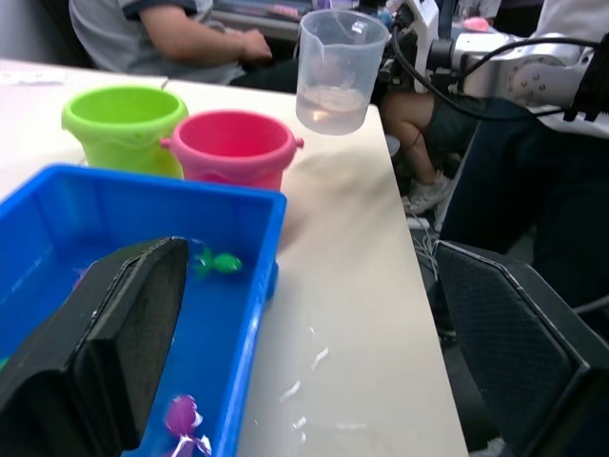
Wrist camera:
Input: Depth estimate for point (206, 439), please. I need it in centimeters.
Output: Around 20.6 cm.
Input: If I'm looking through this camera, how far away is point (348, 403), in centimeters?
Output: Around 25.2 cm.
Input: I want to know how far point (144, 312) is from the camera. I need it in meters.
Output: Around 0.067 m.
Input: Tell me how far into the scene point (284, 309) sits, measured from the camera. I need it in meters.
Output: Around 0.309 m.
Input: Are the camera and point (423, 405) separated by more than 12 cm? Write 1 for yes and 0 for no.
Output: 1
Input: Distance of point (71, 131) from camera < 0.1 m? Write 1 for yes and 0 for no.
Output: 0
